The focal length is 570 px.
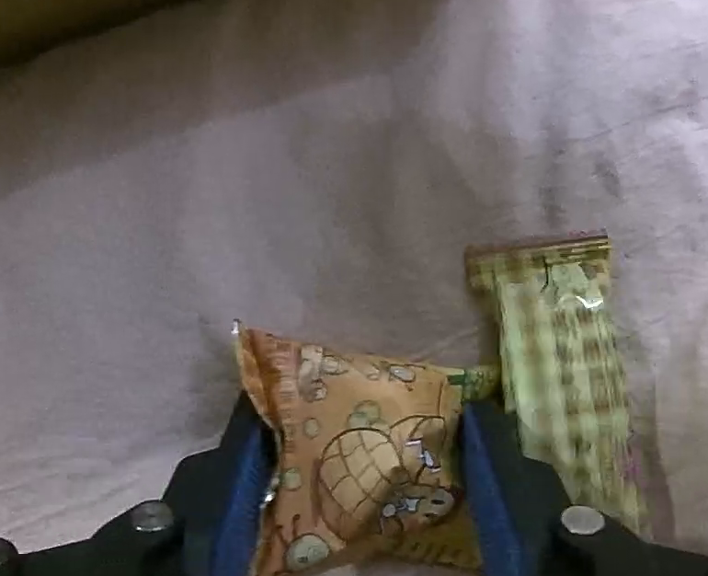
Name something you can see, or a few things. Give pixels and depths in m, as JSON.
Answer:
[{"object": "beige checked packet", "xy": [564, 359], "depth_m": 0.114}, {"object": "orange snack packet", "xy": [352, 414], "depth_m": 0.106}, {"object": "pink bedsheet", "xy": [269, 156], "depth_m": 0.133}]

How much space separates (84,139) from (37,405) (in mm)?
67

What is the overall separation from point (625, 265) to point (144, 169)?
123mm

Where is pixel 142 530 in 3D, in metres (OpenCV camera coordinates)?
(-0.031, 0.036, 0.074)

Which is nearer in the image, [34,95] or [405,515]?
[405,515]

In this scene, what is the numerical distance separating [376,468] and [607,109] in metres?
0.112

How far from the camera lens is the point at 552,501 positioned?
83 mm

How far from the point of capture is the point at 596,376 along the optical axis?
0.114 meters

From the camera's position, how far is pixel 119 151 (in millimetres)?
130

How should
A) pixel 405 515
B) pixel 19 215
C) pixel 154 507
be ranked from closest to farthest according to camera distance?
pixel 154 507, pixel 405 515, pixel 19 215

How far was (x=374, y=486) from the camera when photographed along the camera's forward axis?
0.340 feet

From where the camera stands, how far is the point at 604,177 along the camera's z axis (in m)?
0.137

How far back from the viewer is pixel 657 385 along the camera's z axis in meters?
0.128

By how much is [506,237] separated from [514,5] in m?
0.069

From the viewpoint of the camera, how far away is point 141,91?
0.131 metres

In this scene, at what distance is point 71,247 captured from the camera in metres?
0.126

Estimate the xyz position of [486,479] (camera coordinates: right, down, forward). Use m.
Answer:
(0.022, 0.033, 0.091)

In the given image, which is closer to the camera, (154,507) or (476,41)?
(154,507)
